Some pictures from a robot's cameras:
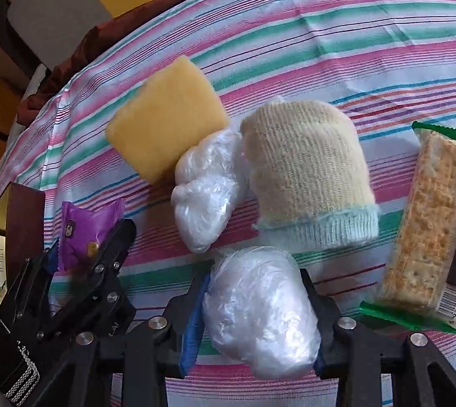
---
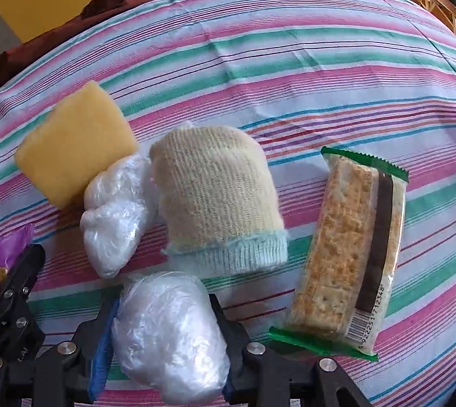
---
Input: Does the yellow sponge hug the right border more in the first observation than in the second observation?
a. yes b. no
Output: a
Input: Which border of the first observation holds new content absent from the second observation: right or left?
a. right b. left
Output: b
